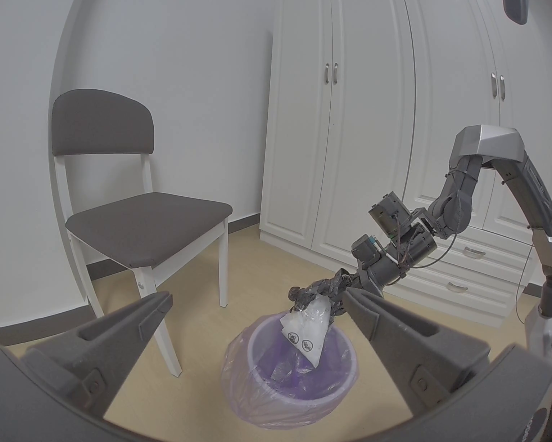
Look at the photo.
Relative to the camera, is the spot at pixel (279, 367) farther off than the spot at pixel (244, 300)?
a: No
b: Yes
a: No
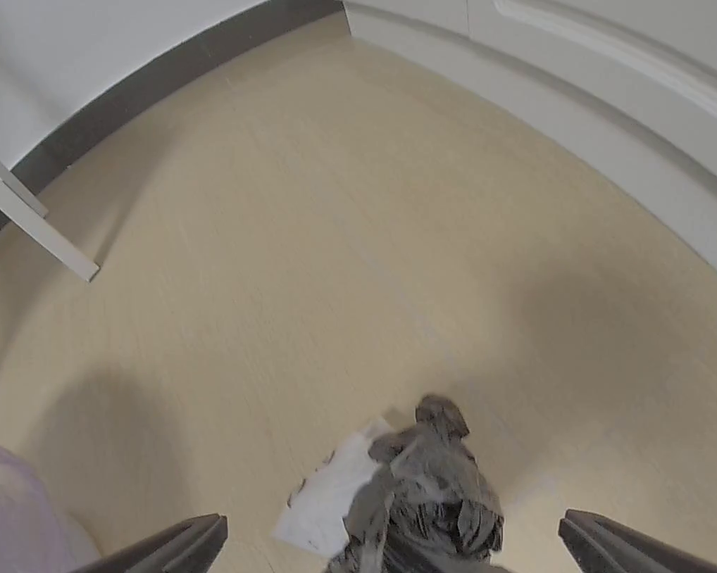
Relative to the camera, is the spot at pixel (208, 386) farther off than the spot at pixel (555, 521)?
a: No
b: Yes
b: Yes
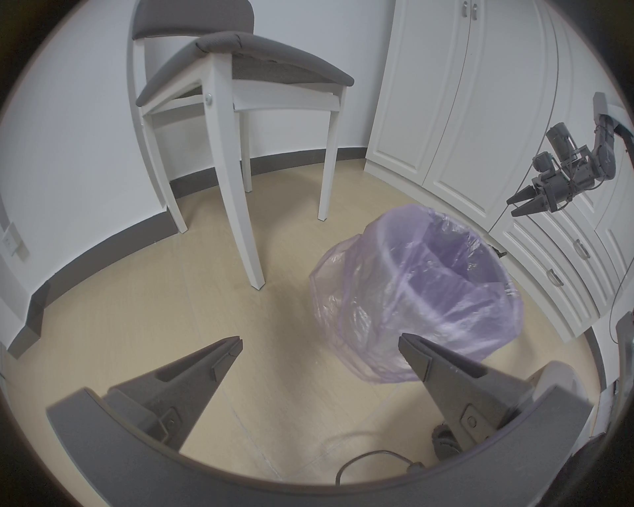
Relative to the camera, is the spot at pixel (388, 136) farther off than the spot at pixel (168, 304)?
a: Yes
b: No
a: Yes
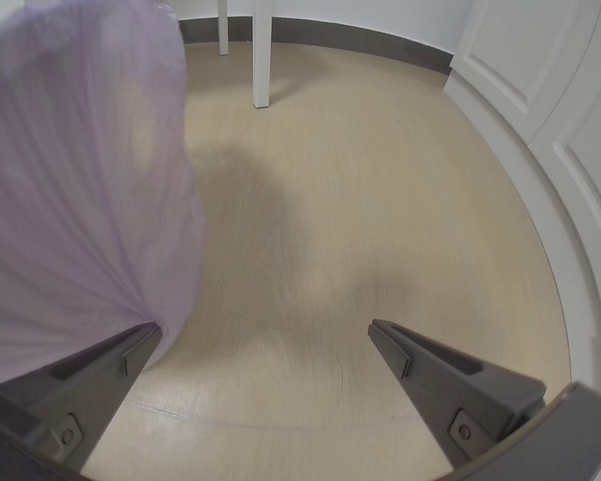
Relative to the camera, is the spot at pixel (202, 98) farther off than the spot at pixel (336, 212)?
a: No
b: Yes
b: Yes
